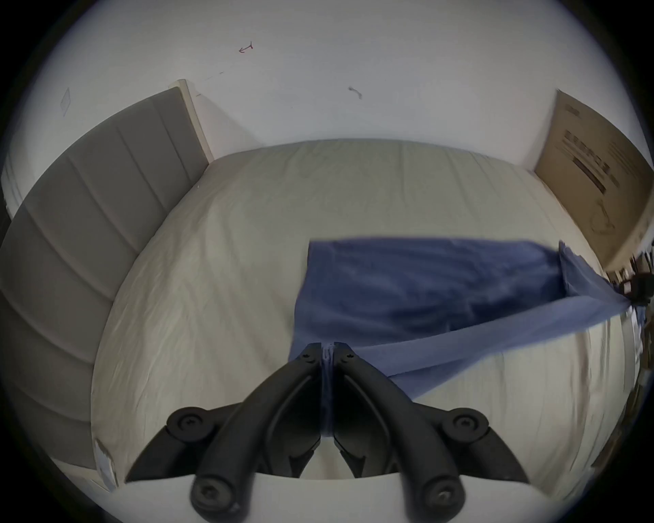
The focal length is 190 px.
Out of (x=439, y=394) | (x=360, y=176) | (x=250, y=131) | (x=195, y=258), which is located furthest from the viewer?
(x=250, y=131)

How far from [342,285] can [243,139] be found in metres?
0.706

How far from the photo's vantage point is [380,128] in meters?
0.548

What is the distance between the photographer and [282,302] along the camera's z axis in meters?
0.232

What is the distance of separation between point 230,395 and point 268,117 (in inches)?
29.81

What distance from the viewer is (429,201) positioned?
0.334m

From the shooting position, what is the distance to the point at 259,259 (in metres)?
0.277

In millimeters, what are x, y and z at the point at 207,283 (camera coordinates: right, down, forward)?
(-182, 32, 258)

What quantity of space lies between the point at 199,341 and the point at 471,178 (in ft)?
2.203

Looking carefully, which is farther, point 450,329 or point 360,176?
point 360,176

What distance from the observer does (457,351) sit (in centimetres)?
14.4

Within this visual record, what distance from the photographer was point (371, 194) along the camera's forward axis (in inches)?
13.93

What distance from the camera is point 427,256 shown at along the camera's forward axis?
0.231 m

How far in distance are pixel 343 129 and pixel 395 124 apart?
186 millimetres

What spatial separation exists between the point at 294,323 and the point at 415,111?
2.353 feet

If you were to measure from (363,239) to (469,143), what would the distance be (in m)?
0.692

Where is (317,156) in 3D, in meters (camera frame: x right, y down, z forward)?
(-0.026, -0.295, 0.488)

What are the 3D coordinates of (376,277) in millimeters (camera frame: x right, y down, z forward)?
(56, 17, 217)

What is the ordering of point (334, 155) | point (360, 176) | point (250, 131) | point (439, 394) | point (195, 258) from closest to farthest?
1. point (439, 394)
2. point (195, 258)
3. point (360, 176)
4. point (334, 155)
5. point (250, 131)

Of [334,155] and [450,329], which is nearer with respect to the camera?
[450,329]

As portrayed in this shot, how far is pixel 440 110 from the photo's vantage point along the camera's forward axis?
45.0cm

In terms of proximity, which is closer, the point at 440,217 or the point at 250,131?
the point at 440,217

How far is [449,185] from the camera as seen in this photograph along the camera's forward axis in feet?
1.211
